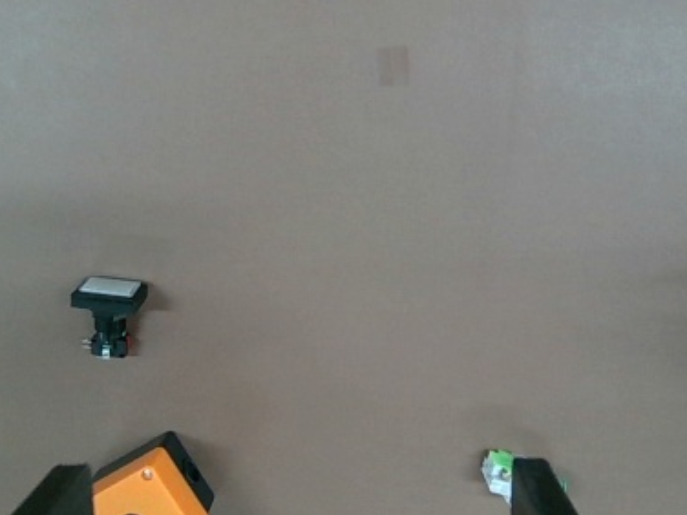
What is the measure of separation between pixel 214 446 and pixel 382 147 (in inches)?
11.08

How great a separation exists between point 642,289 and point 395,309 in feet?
0.650

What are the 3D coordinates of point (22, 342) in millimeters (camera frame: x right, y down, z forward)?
(-260, 68, 580)

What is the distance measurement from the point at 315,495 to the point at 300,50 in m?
0.363

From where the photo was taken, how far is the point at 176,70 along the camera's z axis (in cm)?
53.6

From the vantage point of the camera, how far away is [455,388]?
1.912 feet

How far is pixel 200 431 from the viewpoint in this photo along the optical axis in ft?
1.945

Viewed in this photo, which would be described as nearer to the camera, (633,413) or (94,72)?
(94,72)

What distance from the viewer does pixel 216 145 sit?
54.7 cm

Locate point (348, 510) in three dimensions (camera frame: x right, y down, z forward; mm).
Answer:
(4, 210, 605)

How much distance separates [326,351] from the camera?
1.896ft

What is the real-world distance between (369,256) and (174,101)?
194 mm

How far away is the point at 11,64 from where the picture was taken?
0.536 m

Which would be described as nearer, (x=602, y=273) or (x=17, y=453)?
(x=602, y=273)

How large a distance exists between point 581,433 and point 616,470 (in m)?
0.044

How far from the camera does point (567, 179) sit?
549 mm

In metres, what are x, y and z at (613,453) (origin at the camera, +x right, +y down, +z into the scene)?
(0.223, 0.162, 0.593)

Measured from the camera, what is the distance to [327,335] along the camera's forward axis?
57.5cm

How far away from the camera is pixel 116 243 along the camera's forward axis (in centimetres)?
56.3

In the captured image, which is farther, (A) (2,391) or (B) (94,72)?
(A) (2,391)

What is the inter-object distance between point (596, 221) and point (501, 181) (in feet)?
0.271
